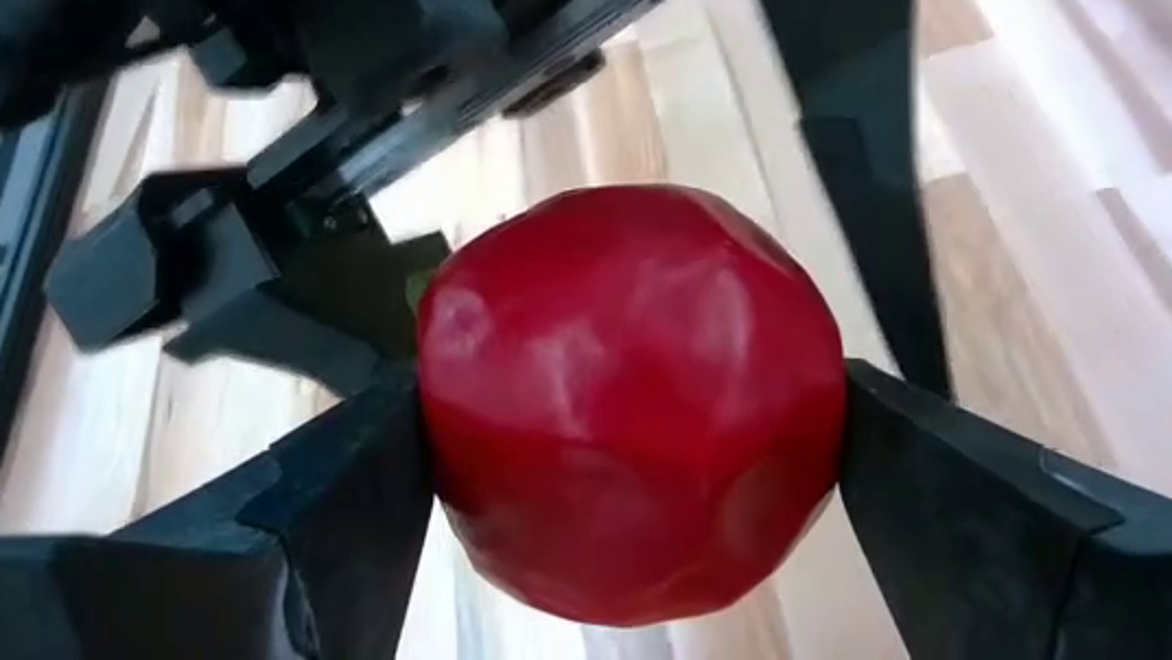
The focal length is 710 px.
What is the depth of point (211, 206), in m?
0.122
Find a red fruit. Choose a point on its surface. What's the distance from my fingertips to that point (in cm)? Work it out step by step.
Where the fingertips would meet: at (634, 398), depth ~ 11.0 cm
Red fruit: at (633, 361), depth ~ 8.8 cm
Ahead = object depth - fingertip depth = 8.8 - 11.0 = -2.2 cm
Right of the fingertips ~ -0.2 cm
Down from the fingertips ~ -0.8 cm
Total distance = sqrt(ahead**2 + right**2 + down**2) = sqrt((-2.2)**2 + (-0.2)**2 + (-0.8)**2) = 2.3 cm
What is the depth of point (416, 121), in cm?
12.8
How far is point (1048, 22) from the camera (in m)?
0.361
